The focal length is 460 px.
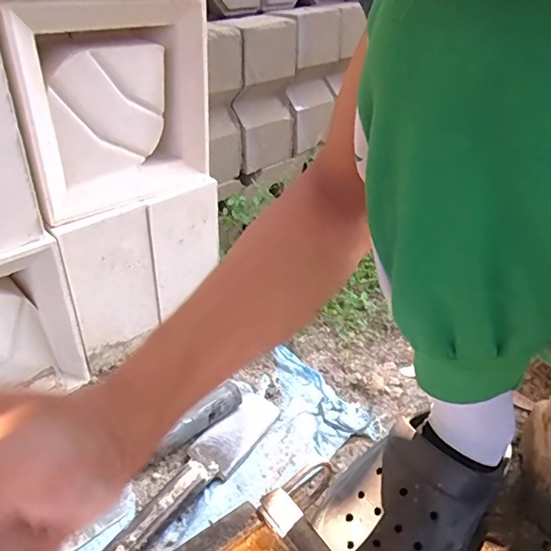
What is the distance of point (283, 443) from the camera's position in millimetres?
525

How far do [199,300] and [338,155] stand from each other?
137 mm

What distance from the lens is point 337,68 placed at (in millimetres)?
763

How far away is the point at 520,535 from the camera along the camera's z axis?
1.507ft

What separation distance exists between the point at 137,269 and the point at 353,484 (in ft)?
1.093

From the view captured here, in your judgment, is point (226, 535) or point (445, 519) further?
point (445, 519)

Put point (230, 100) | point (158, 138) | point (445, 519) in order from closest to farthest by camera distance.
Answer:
point (445, 519), point (158, 138), point (230, 100)

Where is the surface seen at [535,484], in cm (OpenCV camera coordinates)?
(25.3, 20.3, 46.4)

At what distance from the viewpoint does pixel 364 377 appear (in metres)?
0.619

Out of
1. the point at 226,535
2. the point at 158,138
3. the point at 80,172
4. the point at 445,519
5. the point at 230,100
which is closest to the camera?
the point at 226,535

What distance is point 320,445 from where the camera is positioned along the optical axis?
0.522m

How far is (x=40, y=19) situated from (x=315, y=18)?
431mm

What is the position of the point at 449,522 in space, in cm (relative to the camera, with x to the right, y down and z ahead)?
(14.2, 20.3, 39.0)

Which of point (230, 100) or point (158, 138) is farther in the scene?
point (230, 100)

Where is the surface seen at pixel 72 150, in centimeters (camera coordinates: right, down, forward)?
(-20.6, -12.7, 46.3)

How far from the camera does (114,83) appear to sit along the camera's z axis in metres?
0.459

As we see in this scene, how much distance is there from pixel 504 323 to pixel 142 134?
1.333 ft

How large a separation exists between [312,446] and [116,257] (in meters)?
0.308

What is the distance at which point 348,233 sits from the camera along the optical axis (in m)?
0.329

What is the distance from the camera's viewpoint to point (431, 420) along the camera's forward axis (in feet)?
1.499

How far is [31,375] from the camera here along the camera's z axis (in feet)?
1.647

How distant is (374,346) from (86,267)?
0.408m

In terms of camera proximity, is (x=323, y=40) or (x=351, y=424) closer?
(x=351, y=424)
